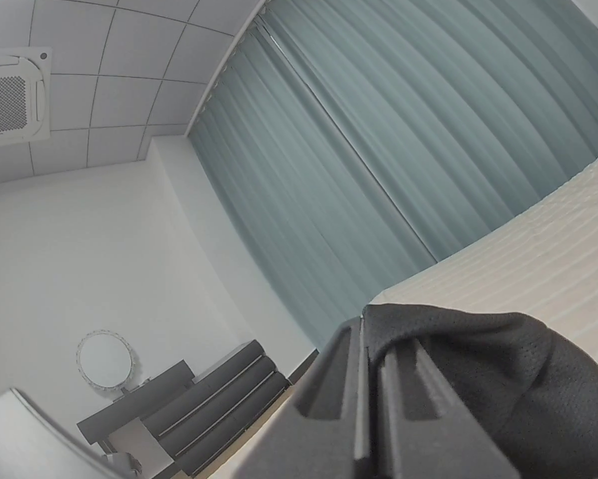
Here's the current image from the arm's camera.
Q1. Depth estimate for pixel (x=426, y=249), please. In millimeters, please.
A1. about 1593 mm

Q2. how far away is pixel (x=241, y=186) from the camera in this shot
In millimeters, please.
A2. about 2606 mm

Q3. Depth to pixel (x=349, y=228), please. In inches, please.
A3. about 76.6 in

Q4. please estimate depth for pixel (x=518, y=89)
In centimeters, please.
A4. about 91.4 cm

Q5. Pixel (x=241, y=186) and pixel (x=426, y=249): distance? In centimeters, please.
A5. about 184.8 cm

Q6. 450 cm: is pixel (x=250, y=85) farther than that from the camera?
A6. no

